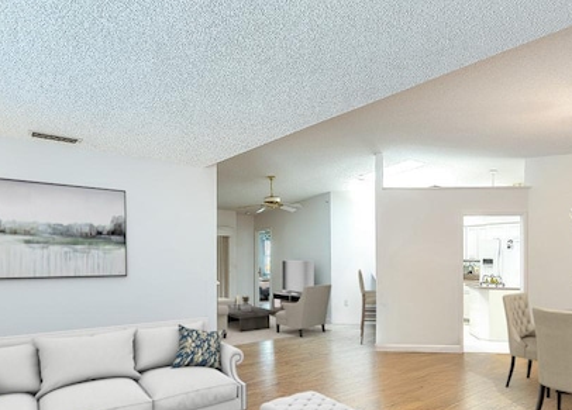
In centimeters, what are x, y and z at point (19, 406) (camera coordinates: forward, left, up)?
(309, 179, -137)

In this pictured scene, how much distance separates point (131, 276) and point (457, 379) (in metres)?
3.83

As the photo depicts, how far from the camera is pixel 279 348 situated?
22.2ft

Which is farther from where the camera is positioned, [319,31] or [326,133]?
[326,133]

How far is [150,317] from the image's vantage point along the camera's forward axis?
15.7ft

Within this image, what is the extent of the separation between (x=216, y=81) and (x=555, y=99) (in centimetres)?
292

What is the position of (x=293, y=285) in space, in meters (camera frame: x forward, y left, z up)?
(9.75, -0.22, -1.85)

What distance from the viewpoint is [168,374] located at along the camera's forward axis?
3.69m

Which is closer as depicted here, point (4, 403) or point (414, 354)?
point (4, 403)

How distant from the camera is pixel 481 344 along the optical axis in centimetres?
648

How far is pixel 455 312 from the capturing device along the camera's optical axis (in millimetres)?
6083

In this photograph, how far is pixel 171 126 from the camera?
11.8 ft

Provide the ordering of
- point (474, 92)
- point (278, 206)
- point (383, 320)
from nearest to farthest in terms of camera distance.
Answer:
point (474, 92)
point (383, 320)
point (278, 206)

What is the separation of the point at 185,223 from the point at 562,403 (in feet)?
14.4

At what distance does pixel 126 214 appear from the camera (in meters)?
4.65

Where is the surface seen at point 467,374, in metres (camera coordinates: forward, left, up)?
(4.97, -2.23, -2.08)

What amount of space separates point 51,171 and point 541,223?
6.01 meters

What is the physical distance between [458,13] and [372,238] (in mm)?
7714

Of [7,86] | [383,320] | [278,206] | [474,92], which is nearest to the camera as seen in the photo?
[7,86]

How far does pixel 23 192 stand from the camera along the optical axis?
13.5ft

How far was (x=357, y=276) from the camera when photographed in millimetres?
9065

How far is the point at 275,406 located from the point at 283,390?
179 cm

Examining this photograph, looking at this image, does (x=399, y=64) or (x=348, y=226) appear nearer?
(x=399, y=64)
